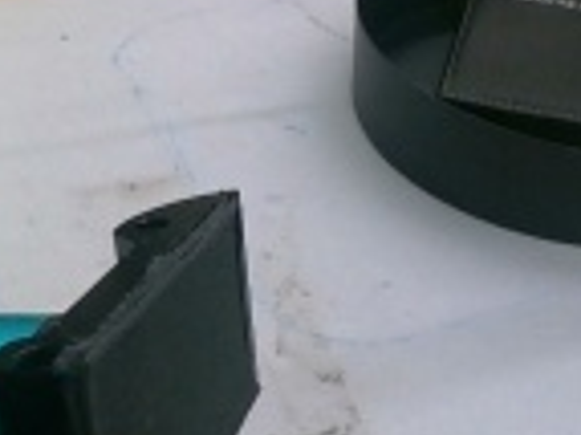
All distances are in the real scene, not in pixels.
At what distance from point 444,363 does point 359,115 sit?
99 millimetres

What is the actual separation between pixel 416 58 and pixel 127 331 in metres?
0.241

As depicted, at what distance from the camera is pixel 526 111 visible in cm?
25.0

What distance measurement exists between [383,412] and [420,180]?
8.1 centimetres

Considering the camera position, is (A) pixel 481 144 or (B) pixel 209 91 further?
(B) pixel 209 91

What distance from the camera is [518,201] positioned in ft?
0.746

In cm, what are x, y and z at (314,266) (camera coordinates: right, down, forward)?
(0.7, 1.2, 22.6)

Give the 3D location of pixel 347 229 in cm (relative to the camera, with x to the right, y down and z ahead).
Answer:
(1.6, 0.3, 23.7)

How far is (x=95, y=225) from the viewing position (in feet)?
0.792

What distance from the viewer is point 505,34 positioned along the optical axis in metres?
0.292

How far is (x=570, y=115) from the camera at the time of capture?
9.74 inches

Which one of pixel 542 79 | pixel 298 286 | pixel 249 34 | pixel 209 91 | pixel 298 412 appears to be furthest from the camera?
pixel 249 34

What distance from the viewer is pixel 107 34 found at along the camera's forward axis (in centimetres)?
32.2

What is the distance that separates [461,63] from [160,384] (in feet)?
0.700

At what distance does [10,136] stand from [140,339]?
8.15 inches

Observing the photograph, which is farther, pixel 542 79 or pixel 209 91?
pixel 209 91

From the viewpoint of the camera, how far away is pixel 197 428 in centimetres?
9.1

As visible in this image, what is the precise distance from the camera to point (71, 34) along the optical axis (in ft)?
1.054

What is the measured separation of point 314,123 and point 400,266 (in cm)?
6.9

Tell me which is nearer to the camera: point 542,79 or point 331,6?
point 542,79

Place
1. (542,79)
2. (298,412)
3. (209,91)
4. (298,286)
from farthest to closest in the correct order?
(209,91) → (542,79) → (298,286) → (298,412)

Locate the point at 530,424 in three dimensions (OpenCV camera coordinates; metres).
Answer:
(0.051, 0.045, 0.184)

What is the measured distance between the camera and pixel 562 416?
7.27 inches
